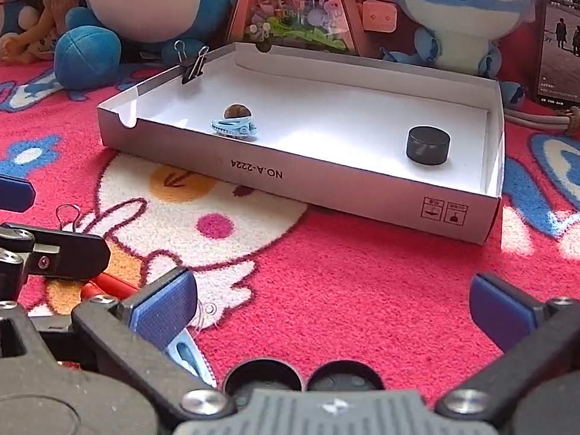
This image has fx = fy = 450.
Question: Is the white box nearer the camera than the black cap at (428, 146), or is it the reverse?
Answer: the black cap

Question: To pick up the black cap at (428, 146), how wide is it across? A rough figure will do.
Answer: 32 mm

Question: What's the distance between the black cap at (428, 146) and the white box at (334, 118)? A rough figure will do.
Answer: 101 mm

